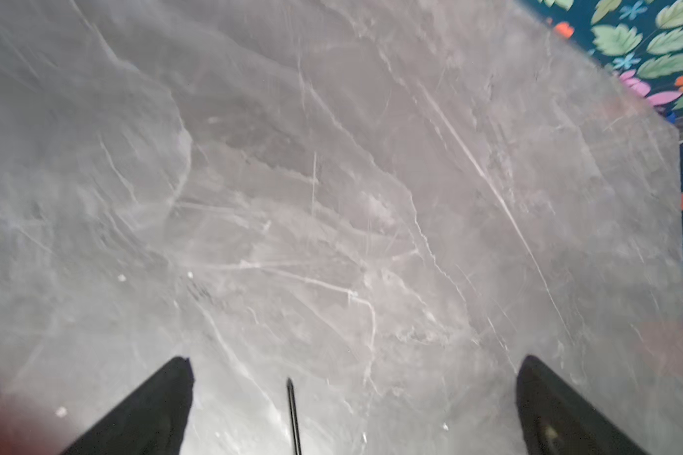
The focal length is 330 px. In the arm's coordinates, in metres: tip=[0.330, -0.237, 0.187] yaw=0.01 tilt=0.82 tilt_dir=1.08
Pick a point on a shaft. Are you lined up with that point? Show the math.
Shaft: pixel (294, 431)
Going straight down, the gripper lands at: (259, 307)
Gap right in the image ≈ 0.031 m
Gap up in the image ≈ -0.083 m
Image right, in the arm's axes = (cos(yaw), sin(yaw)) = (cos(0.01), sin(0.01)) = (1.000, 0.010)
Image up, in the arm's axes = (-sin(yaw), cos(yaw)) = (-0.010, 1.000)
Move = gap right × image right + gap up × image up = 0.031 × (1.000, 0.010) + (-0.083) × (-0.010, 1.000) = (0.032, -0.083) m
Goal = tip + move = (0.330, -0.237) + (0.032, -0.083) = (0.362, -0.320) m
Distance to move = √(0.032² + (-0.083)²) = 0.089 m
Lined up (within 0.02 m)? 0.089 ≥ 0.02, so no
